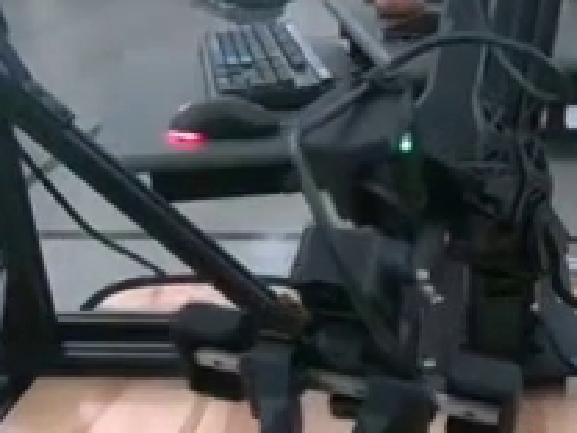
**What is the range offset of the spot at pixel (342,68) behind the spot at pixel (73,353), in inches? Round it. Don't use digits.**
Twenty inches

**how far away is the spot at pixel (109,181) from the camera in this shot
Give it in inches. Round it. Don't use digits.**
Twenty-six inches

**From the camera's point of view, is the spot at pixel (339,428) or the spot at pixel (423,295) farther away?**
The spot at pixel (339,428)

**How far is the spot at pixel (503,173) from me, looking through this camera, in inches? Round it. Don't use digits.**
Twenty-one inches

